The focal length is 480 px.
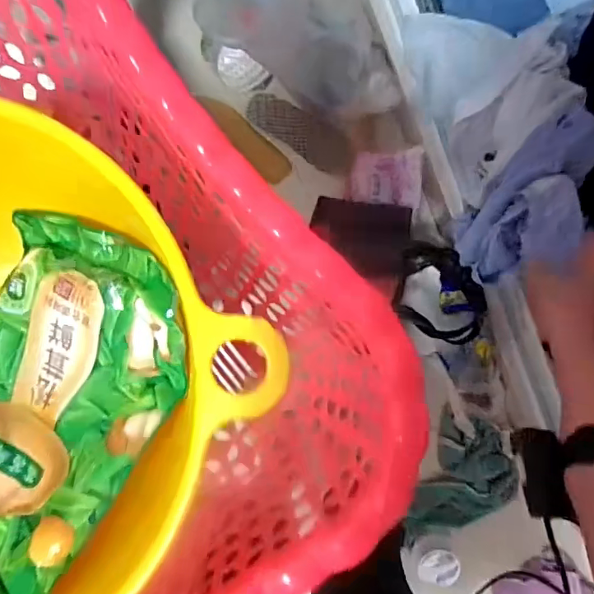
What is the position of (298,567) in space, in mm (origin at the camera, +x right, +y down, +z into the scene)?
(0, 101, 179)

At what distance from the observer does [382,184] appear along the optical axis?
85.0 centimetres

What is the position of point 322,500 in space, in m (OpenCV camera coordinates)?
(0.009, 0.077, 0.180)

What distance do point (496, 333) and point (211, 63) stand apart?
68.4 cm

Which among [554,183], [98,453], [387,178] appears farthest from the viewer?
[387,178]

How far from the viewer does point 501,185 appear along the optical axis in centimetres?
62.1

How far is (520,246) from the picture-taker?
24.40 inches

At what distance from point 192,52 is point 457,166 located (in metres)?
0.524

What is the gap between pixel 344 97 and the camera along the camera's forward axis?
775mm

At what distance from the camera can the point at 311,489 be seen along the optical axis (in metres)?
0.181

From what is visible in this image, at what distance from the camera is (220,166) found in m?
0.182

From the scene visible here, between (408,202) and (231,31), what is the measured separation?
388mm

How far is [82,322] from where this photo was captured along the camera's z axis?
216 millimetres

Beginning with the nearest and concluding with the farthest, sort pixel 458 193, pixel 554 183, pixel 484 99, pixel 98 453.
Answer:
pixel 98 453
pixel 554 183
pixel 484 99
pixel 458 193

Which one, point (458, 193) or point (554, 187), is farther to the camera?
point (458, 193)

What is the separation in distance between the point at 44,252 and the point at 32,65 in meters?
0.104

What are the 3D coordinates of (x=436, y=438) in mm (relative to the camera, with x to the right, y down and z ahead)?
(274, 277, 940)

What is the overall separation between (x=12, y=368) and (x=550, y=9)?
754 mm

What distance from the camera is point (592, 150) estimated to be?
0.557 meters

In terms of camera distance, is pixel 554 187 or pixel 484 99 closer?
pixel 554 187

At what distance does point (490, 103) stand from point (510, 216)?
170mm

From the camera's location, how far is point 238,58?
0.845m
